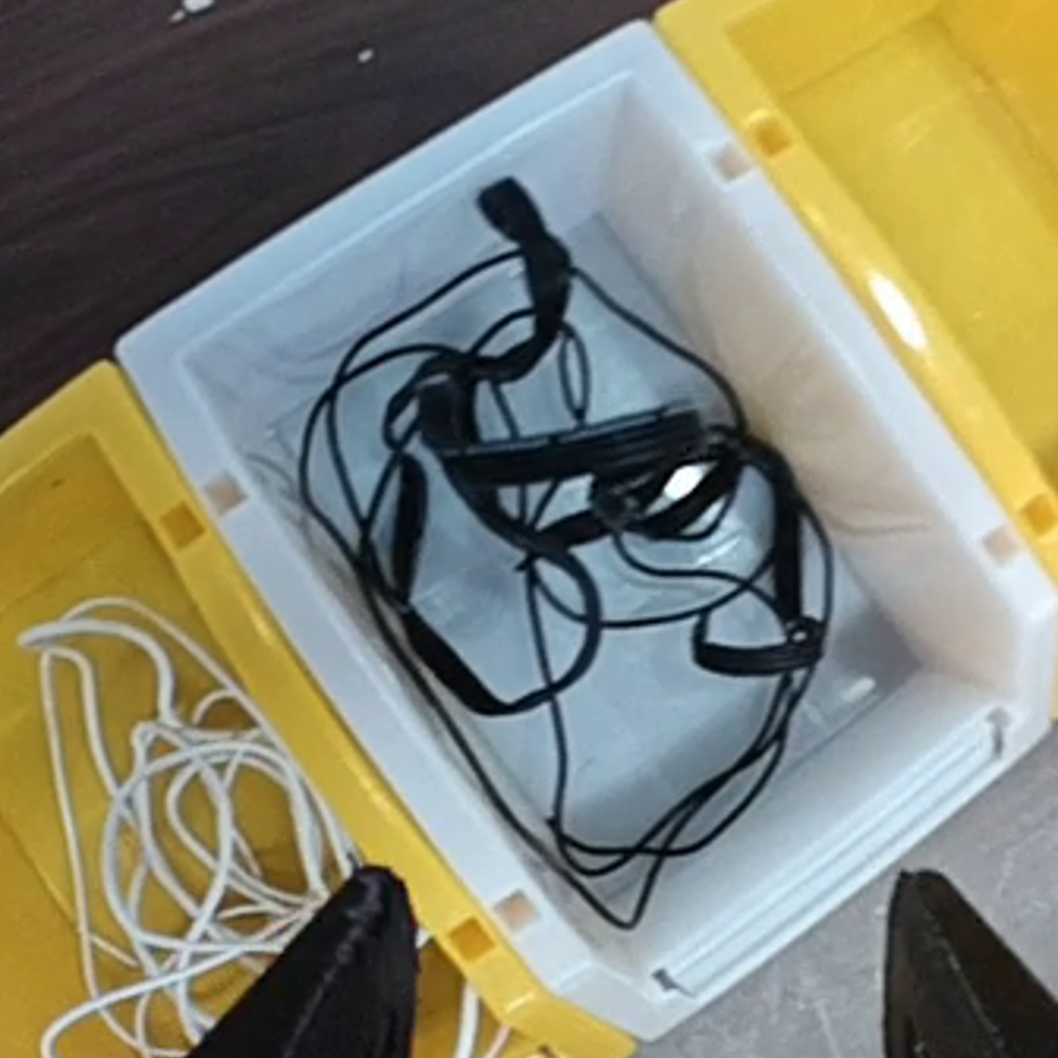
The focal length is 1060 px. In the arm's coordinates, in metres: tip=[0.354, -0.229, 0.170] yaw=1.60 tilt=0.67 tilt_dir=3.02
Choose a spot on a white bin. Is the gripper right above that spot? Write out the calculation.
White bin: at (864, 486)
Going straight down, the gripper lands at: (567, 748)
Error right in the picture ~ 0.059 m
Error up in the picture ~ 0.058 m
Picture right, in the arm's axes = (cos(yaw), sin(yaw)) = (cos(1.60), sin(1.60)) = (-0.029, 1.000)
Picture up, in the arm's axes = (-sin(yaw), cos(yaw)) = (-1.000, -0.029)
Move = error right * picture right + error up * picture up = 0.059 * (-0.029, 1.000) + 0.058 * (-1.000, -0.029) = (-0.060, 0.057) m
New position = tip + move = (0.354, -0.229) + (-0.060, 0.057) = (0.294, -0.172) m
Length of the move = sqrt((-0.060)**2 + 0.057**2) = 0.083 m
Lined up (within 0.02 m)? 0.083 >= 0.02, so no
